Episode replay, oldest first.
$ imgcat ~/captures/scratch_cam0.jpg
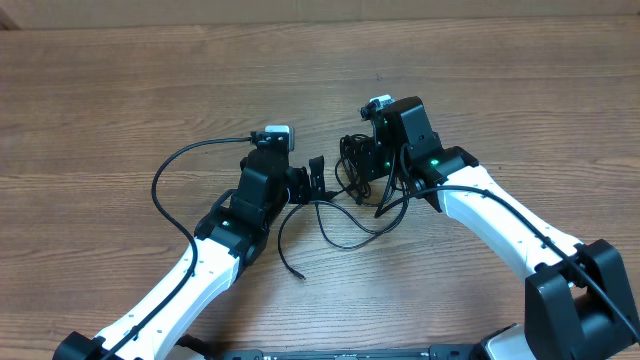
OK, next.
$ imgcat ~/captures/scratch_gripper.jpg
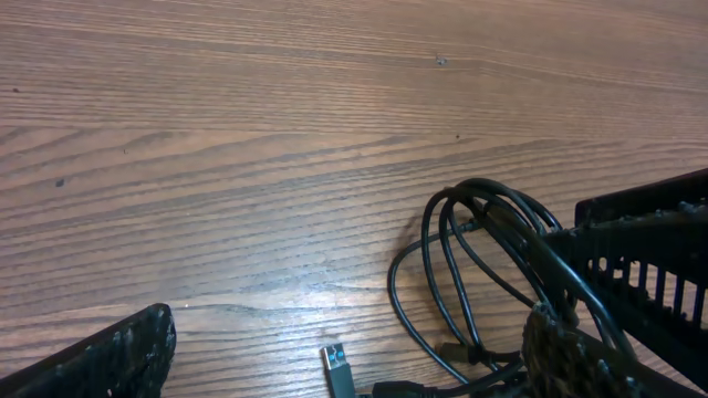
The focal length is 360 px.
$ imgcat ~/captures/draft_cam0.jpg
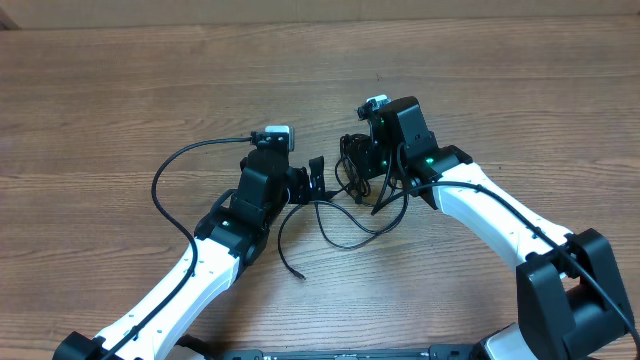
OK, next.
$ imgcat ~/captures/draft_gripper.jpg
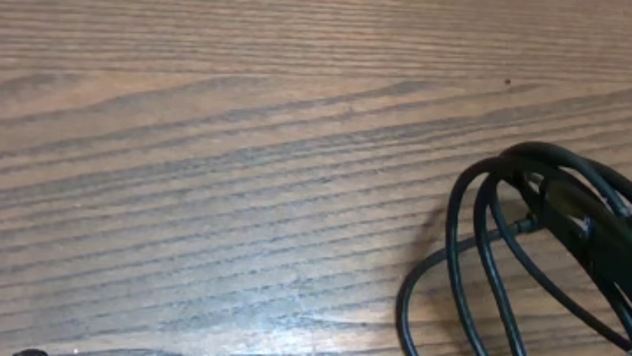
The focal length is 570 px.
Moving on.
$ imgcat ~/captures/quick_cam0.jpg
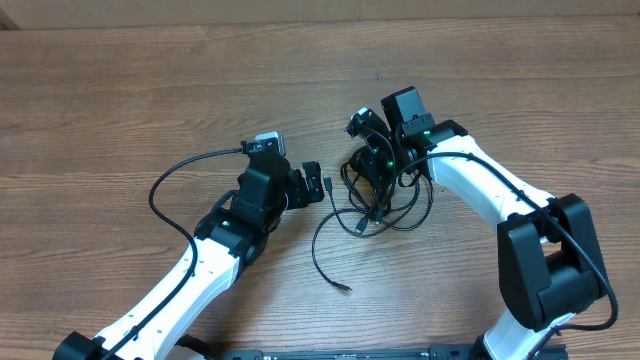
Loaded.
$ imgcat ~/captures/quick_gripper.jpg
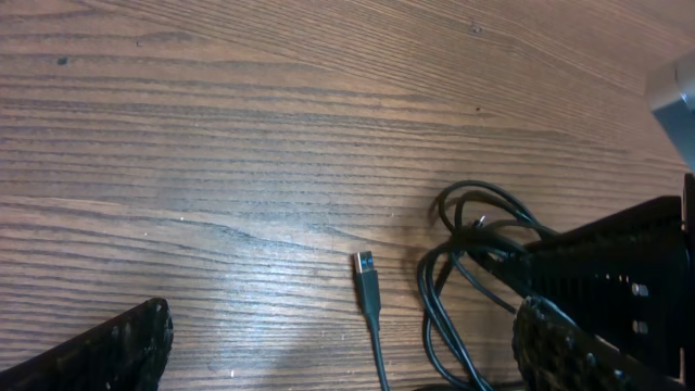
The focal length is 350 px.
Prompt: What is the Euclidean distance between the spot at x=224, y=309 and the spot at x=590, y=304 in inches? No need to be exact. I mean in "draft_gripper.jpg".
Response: approximately 7 inches

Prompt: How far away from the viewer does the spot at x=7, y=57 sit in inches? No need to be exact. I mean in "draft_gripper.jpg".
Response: approximately 10 inches

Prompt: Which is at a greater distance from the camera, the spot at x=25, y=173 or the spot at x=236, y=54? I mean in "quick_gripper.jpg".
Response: the spot at x=236, y=54

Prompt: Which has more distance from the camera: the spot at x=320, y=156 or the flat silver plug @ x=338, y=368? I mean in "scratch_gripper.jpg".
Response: the spot at x=320, y=156

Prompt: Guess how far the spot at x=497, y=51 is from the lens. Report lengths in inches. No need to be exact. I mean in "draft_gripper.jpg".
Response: approximately 13 inches

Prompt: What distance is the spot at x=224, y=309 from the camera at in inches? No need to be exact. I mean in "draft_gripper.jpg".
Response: approximately 9 inches

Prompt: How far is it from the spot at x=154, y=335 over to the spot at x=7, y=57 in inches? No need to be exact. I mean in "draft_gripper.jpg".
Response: approximately 6 inches

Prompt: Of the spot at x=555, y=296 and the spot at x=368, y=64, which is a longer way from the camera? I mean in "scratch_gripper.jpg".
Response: the spot at x=368, y=64

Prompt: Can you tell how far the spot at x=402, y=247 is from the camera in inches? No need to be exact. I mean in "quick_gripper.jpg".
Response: approximately 10 inches

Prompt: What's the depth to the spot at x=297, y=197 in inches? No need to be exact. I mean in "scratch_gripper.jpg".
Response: approximately 10 inches

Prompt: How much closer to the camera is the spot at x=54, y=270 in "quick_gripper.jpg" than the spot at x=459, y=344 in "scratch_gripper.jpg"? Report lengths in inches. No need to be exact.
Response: 3 inches

